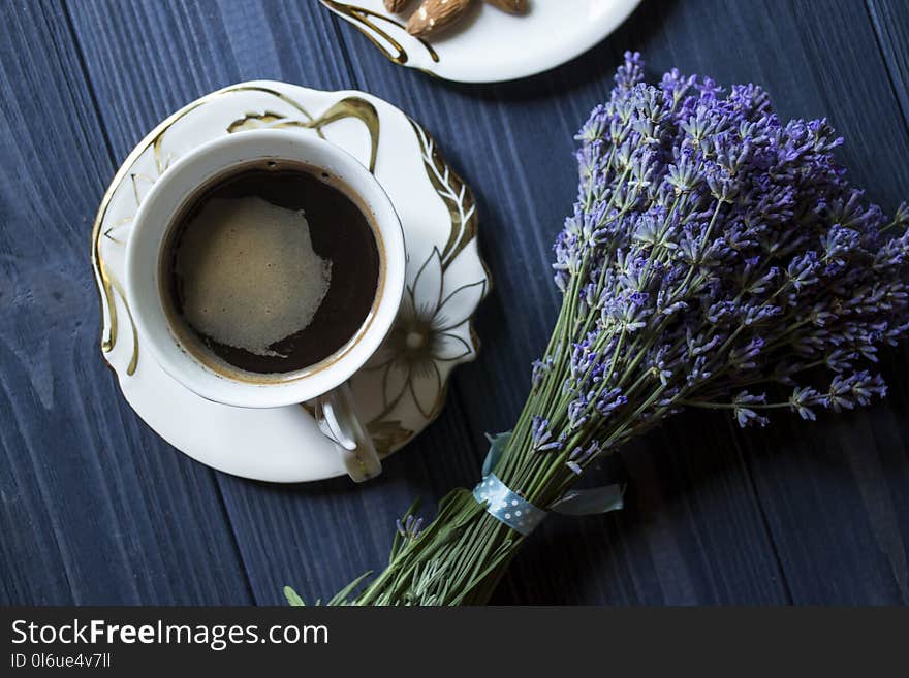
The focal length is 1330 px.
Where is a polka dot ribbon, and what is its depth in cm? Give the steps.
Location: (527, 510)
Opposite edges: (474, 487), (620, 508)
Apparent size = sqrt((620 - 474)^2 + (508 - 487)^2) = 148 px
Physical size: about 5.0 cm
Depth = focal length * physical size / apparent size = 1330 * 5.0 / 148 = 44.9 cm
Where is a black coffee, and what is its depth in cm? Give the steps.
Location: (271, 267)
Opposite edges: (165, 298), (374, 236)
Apparent size = sqrt((374 - 165)^2 + (298 - 236)^2) = 218 px
Physical size: about 7.4 cm
Depth = focal length * physical size / apparent size = 1330 * 7.4 / 218 = 45.1 cm
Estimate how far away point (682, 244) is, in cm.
40.9
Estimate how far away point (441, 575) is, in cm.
44.2
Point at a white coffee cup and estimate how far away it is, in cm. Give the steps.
Location: (287, 384)
Opposite edges: (197, 149), (365, 477)
Apparent size = sqrt((365 - 197)^2 + (477 - 149)^2) = 369 px
Physical size: about 11.8 cm
Depth = focal length * physical size / apparent size = 1330 * 11.8 / 369 = 42.5 cm
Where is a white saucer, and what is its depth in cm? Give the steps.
Location: (417, 322)
Opposite edges: (210, 464), (399, 111)
Apparent size = sqrt((399 - 210)^2 + (464 - 111)^2) = 400 px
Physical size: about 13.8 cm
Depth = focal length * physical size / apparent size = 1330 * 13.8 / 400 = 45.9 cm
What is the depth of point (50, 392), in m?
0.48
